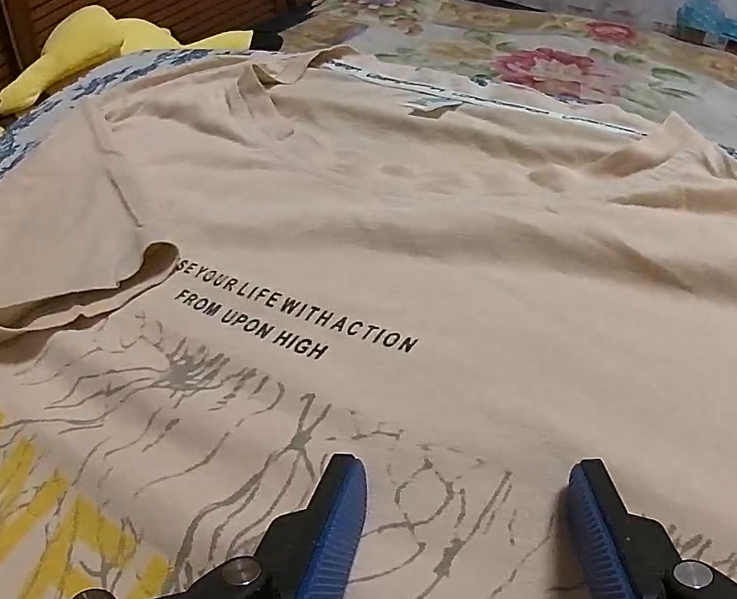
Between point (242, 569) and point (678, 7), the one that lies farther from the camera is point (678, 7).
Of point (596, 133) and point (649, 583), the one farther from the camera is point (596, 133).
Point (614, 266) appears at a camera distance of 18.2 centimetres.
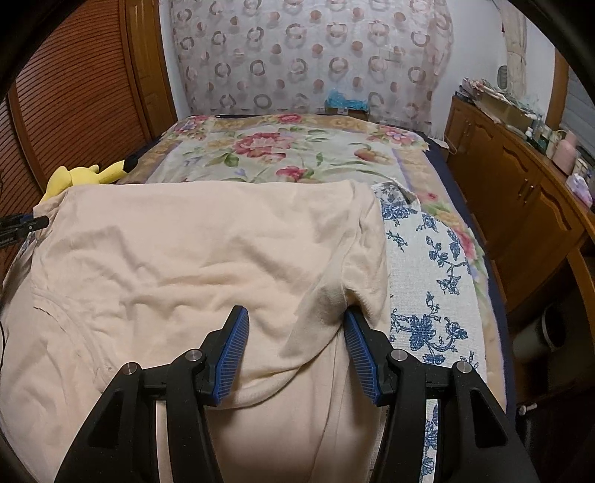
Between point (428, 78) and point (321, 170), the one that lies farther from the camera is point (428, 78).
Of point (411, 177) and point (163, 138), the one farther from the camera is point (163, 138).
Point (343, 105) appears at a camera distance of 141.6 centimetres.
